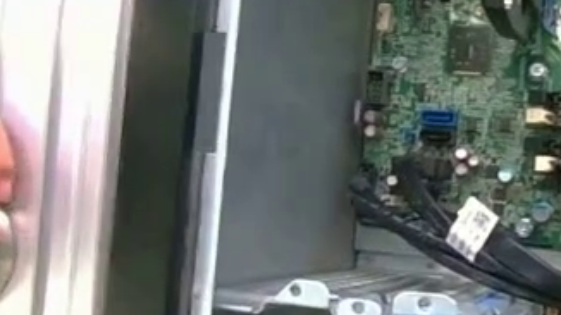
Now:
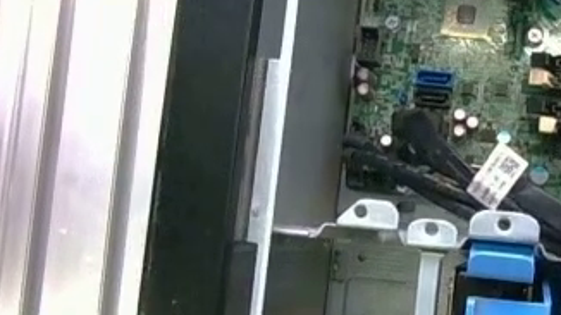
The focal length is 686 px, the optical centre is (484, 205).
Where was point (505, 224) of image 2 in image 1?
[425, 304]
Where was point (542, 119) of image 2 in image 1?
[538, 159]
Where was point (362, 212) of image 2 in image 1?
[297, 291]
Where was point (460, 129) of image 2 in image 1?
[462, 168]
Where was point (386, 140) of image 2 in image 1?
[392, 180]
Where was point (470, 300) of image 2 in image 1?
out of view
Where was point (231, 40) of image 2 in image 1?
[167, 140]
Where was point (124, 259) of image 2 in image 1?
hidden
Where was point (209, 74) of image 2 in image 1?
[149, 172]
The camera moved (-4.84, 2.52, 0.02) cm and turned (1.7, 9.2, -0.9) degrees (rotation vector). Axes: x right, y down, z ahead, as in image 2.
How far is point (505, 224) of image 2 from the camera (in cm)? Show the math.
Match in image 1: (425, 304)
Lens distortion: small
Without the rotation = (425, 304) rotated by (-1.7, -9.2, 0.9) degrees = (309, 326)
Parallax in x = 309 − 505 = -196 px
Pixels from centre = 309 − 484 = -175 px
Depth = (focal length × move right − pixels from centre × move ahead) ÷ parallax = (686 × (-4.84) − (-175) × 0.02) ÷ (-196) = (-3320.24 − (-3.5)) ÷ (-196) = -3316.74 ÷ (-196) = 16.9 cm
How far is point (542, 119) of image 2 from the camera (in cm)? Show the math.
Match in image 1: (538, 159)
Lens distortion: small
Without the rotation = (538, 159) rotated by (-1.7, -9.2, 0.9) degrees = (428, 179)
Parallax in x = 428 − 542 = -114 px
Pixels from centre = 428 − 484 = -56 px
Depth = (focal length × move right − pixels from centre × move ahead) ÷ parallax = (686 × (-4.84) − (-56) × 0.02) ÷ (-114) = (-3320.24 − (-1.12)) ÷ (-114) = -3319.12 ÷ (-114) = 29.1 cm
